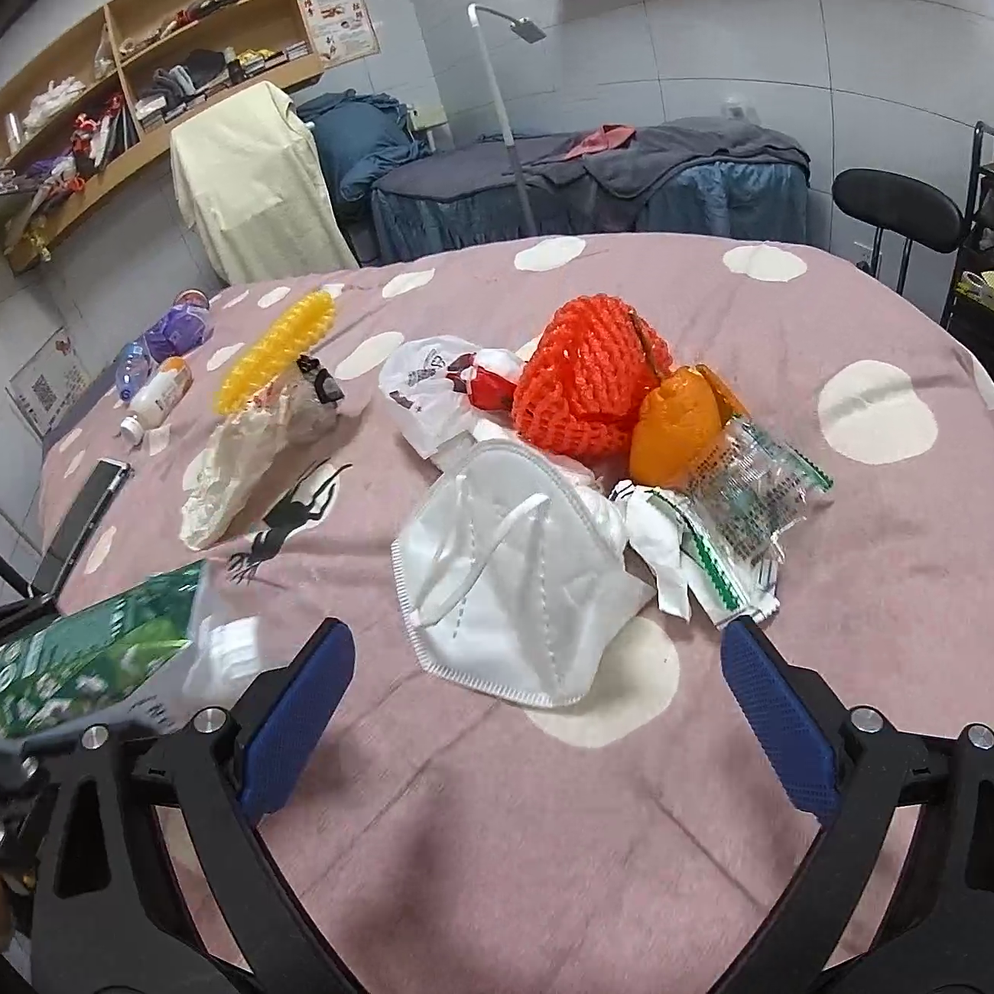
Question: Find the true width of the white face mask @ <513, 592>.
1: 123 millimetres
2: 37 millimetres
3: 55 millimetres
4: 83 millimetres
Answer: 4

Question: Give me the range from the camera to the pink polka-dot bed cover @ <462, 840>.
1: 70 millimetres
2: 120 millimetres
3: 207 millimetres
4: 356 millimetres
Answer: 2

